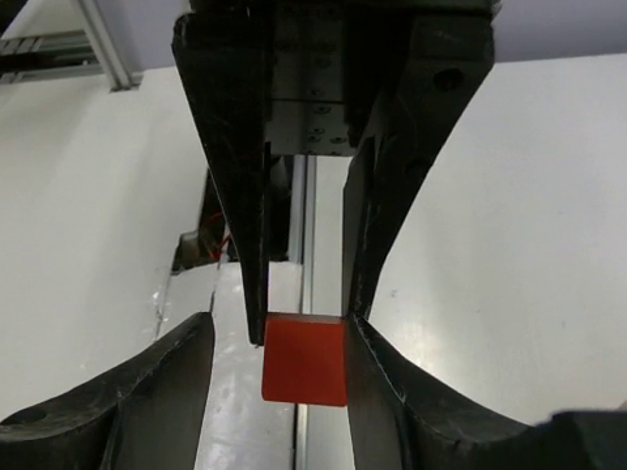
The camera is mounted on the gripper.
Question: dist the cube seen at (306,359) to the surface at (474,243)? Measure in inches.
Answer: about 16.4 in

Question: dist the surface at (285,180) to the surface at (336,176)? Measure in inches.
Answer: about 2.8 in

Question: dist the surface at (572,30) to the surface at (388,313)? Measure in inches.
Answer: about 22.0 in

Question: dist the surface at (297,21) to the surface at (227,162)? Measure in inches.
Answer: about 1.7 in

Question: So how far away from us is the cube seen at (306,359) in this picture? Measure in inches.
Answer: about 6.8 in

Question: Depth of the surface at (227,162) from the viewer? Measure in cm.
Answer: about 15.2 cm

